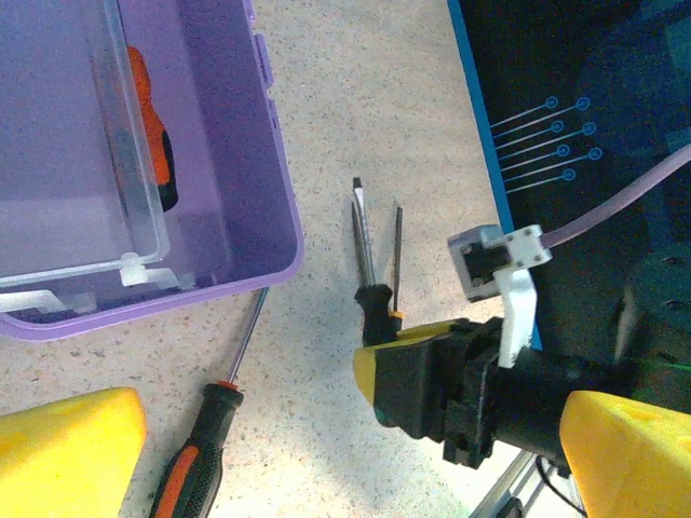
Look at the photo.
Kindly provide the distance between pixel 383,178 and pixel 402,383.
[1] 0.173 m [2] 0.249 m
2
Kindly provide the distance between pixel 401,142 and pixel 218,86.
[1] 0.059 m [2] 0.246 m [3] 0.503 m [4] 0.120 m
2
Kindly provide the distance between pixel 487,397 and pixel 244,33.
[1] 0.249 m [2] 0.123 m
1
